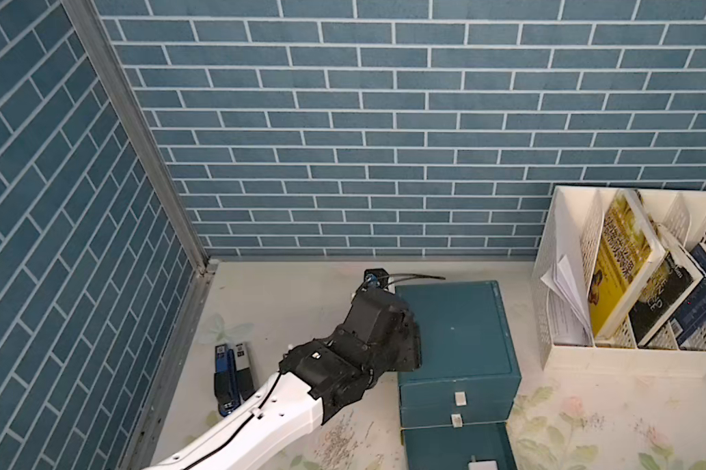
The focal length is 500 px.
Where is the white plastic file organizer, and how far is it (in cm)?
(627, 281), 94.4 cm
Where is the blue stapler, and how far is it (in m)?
(225, 361), 1.020 m
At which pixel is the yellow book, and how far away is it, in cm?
(632, 248), 93.4 cm
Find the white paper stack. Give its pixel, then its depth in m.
(558, 276), 0.854 m
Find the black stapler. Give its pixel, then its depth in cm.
(241, 349), 102.7 cm
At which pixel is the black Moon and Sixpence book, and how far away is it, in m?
(667, 289), 0.973 m
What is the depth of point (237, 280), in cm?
121.8
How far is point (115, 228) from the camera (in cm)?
93.8
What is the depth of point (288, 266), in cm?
122.8
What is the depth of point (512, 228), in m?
1.209
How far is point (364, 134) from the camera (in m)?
1.013
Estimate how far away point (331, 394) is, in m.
0.543
